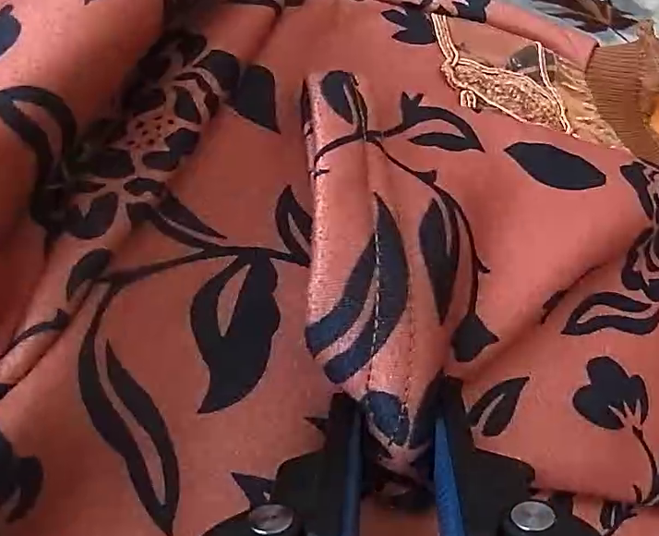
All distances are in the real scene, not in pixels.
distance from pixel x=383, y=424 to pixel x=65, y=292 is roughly 7 centimeters
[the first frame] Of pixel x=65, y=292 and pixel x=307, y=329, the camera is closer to pixel x=65, y=292.
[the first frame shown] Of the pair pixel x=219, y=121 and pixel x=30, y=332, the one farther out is pixel x=219, y=121.
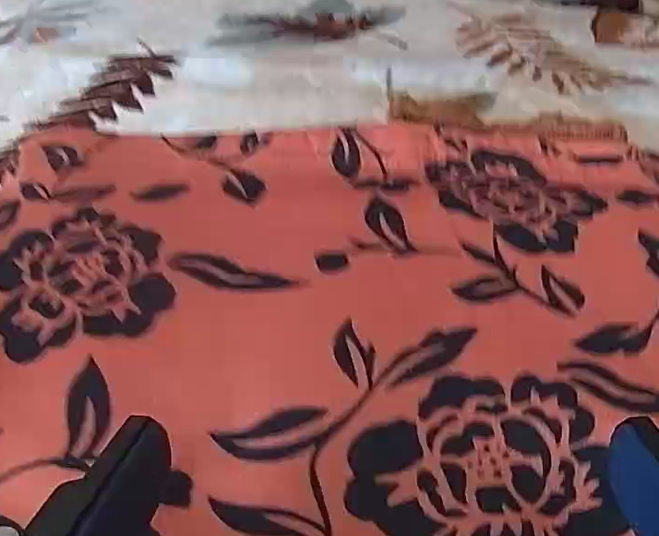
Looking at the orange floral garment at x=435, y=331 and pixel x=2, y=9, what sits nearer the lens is the orange floral garment at x=435, y=331.
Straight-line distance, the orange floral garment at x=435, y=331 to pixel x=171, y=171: 14 centimeters.
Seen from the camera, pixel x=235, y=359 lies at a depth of 16 centimeters.
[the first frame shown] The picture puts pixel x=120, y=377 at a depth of 10 centimeters.
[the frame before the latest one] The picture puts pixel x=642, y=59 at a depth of 20 centimeters.
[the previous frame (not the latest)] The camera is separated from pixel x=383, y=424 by 11 centimeters.
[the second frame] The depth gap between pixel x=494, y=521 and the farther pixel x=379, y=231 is 8 centimeters.
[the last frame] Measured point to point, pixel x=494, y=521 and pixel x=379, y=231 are 11 centimeters apart.
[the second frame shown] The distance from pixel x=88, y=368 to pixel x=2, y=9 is 49 centimeters.
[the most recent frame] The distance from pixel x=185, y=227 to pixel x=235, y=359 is 7 centimeters.
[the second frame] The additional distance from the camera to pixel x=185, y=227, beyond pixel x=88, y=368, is 5 centimeters.
